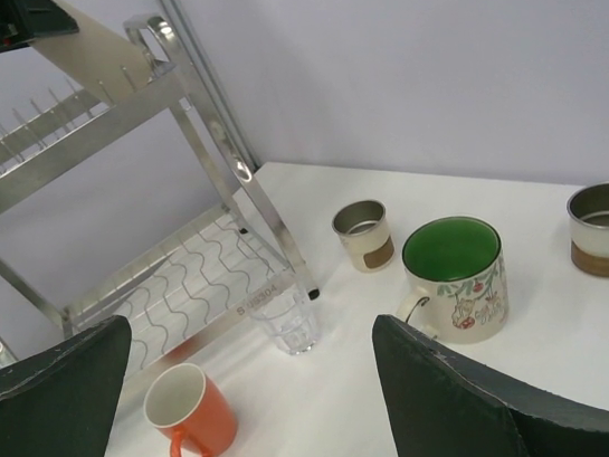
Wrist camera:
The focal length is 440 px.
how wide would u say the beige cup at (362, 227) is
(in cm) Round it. About 7 centimetres.
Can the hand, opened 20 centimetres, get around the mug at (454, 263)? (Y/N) Y.
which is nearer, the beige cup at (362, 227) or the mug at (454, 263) The mug.
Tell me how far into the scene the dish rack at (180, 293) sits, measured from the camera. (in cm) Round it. About 73 centimetres.
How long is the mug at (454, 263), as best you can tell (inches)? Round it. About 6 inches.
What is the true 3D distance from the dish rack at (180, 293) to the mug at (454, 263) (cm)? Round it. About 42 centimetres.
